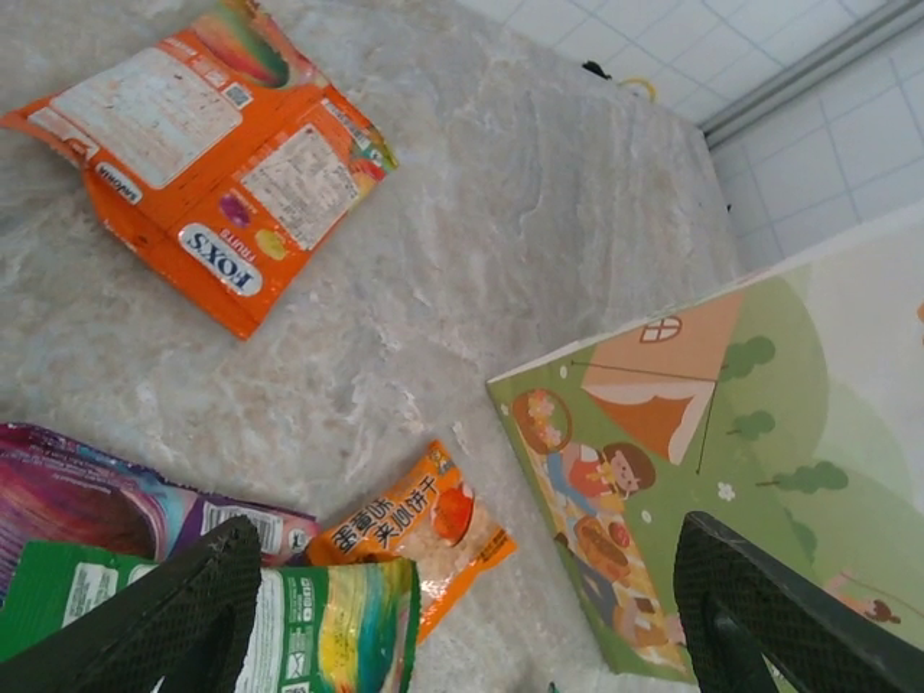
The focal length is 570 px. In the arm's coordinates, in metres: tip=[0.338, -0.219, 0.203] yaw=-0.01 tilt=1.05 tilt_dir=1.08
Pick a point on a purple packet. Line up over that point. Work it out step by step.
Purple packet: at (87, 498)
Going straight down, the gripper lands at: (178, 569)
Gap right in the image ≈ -0.041 m
Gap up in the image ≈ 0.024 m
Image right, in the arm's axes = (cos(yaw), sin(yaw)) = (cos(-0.01), sin(-0.01)) = (1.000, -0.010)
Image up, in the arm's axes = (-sin(yaw), cos(yaw)) = (0.010, 1.000)
Move = gap right × image right + gap up × image up = -0.041 × (1.000, -0.010) + 0.024 × (0.010, 1.000) = (-0.041, 0.024) m
Target = tip + move = (0.338, -0.219) + (-0.041, 0.024) = (0.297, -0.195) m
Length of the move = √((-0.041)² + 0.024²) = 0.048 m
Lined up before the move (within 0.02 m)? 0.048 ≥ 0.02, so no
